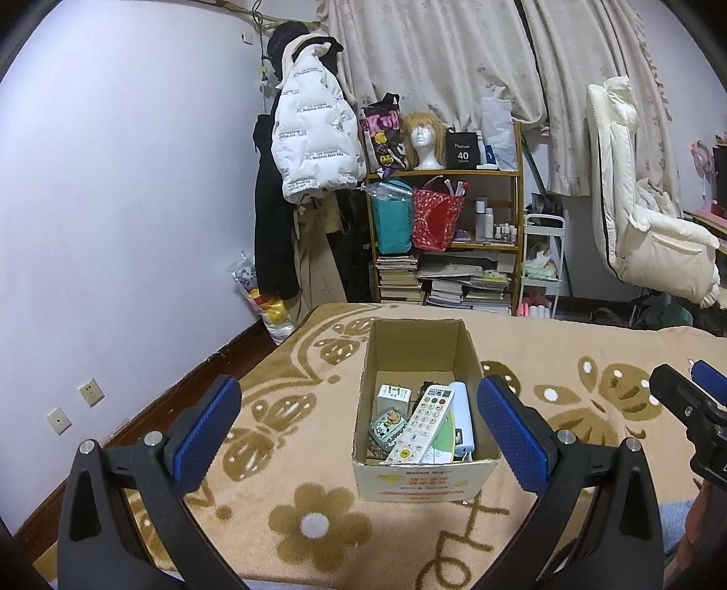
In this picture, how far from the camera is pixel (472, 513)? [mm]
230mm.
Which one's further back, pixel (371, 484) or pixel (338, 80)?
Pixel (338, 80).
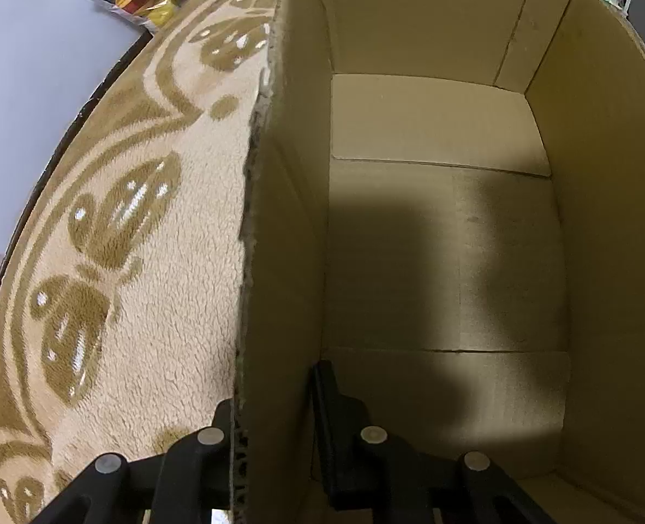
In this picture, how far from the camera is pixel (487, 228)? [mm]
161mm.
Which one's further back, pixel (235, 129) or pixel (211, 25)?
Pixel (211, 25).
